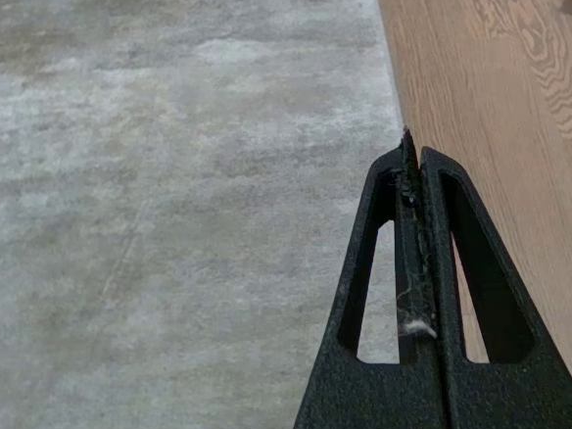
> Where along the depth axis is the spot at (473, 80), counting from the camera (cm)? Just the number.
116.9
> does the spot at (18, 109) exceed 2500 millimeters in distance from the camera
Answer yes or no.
No.
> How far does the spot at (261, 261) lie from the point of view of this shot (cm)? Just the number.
95.0
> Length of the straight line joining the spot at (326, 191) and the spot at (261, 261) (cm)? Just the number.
16.4
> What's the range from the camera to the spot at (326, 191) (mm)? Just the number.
1023
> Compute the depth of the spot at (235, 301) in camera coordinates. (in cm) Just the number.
91.2
